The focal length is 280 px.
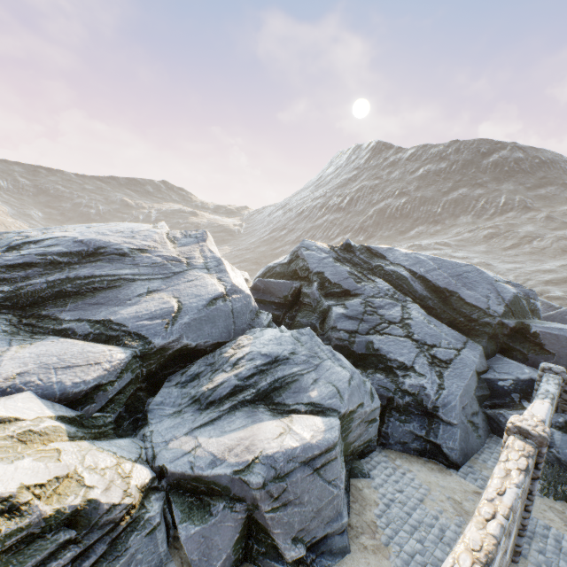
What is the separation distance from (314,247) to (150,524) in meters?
14.2

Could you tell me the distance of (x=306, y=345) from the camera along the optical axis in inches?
420

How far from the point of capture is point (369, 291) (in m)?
14.3

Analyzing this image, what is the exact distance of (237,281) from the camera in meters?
13.2

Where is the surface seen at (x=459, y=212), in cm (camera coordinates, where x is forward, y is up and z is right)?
(7100, 1786, 4404)

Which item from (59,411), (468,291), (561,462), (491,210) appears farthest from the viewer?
(491,210)

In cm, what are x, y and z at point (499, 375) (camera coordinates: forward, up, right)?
(1201, -388, 914)

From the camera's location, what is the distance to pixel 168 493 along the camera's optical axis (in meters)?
6.41

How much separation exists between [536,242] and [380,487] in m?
59.6

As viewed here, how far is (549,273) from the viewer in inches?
1463

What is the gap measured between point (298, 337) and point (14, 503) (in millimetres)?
8419

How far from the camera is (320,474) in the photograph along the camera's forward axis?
6602mm

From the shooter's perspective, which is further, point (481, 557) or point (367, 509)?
point (367, 509)

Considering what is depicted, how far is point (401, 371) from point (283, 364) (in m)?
4.76

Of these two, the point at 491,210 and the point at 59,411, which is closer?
the point at 59,411

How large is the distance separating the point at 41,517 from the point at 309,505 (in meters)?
4.96

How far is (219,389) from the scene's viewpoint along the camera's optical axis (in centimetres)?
869

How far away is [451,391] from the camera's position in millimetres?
9930

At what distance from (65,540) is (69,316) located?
7196 millimetres

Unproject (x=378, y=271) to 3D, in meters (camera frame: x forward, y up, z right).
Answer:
(15.88, 0.67, 5.33)

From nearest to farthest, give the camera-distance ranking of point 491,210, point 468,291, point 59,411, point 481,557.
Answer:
1. point 481,557
2. point 59,411
3. point 468,291
4. point 491,210

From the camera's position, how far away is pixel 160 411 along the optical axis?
334 inches

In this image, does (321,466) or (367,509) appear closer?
(321,466)
